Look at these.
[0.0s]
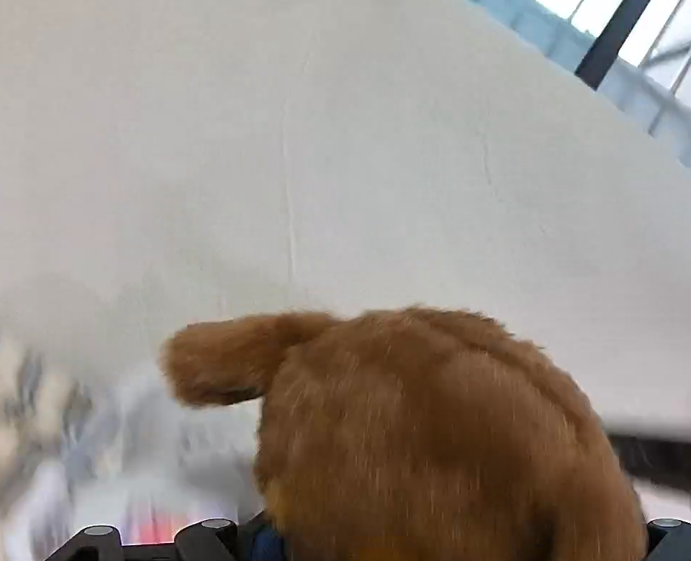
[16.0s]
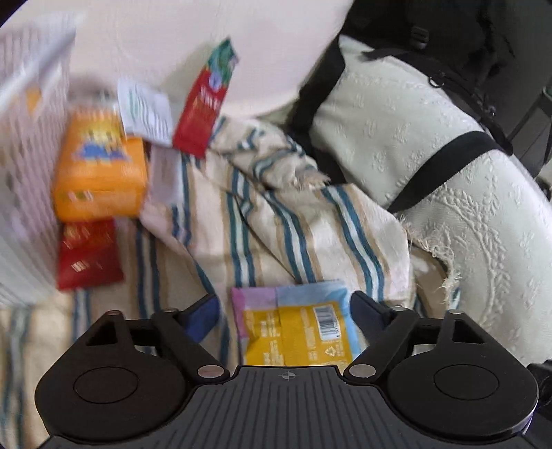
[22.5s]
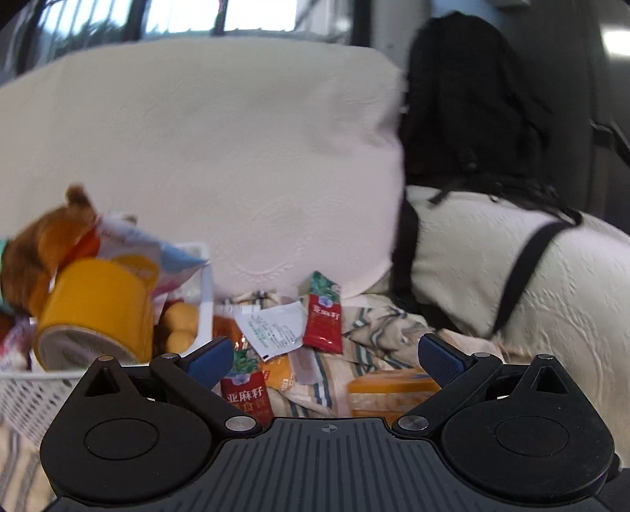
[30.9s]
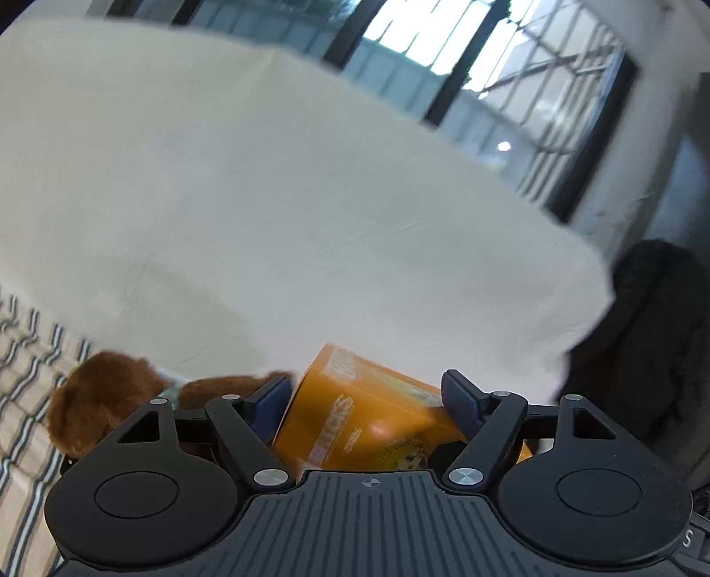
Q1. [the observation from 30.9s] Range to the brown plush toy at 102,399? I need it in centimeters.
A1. about 16.7cm

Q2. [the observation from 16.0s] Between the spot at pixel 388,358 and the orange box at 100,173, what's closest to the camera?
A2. the spot at pixel 388,358

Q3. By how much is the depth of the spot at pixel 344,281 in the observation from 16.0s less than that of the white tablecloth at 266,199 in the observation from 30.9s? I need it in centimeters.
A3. 14.7cm

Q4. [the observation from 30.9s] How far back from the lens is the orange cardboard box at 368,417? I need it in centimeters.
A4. about 11.4cm

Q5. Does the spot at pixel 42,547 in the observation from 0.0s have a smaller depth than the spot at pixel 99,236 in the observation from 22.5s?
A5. no

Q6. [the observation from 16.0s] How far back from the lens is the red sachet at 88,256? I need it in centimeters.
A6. about 16.3cm

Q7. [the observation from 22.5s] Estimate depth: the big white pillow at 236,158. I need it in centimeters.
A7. about 41.8cm

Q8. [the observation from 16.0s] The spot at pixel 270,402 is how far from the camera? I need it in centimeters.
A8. about 5.0cm

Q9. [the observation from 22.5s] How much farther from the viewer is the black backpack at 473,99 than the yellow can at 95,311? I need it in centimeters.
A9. about 32.6cm

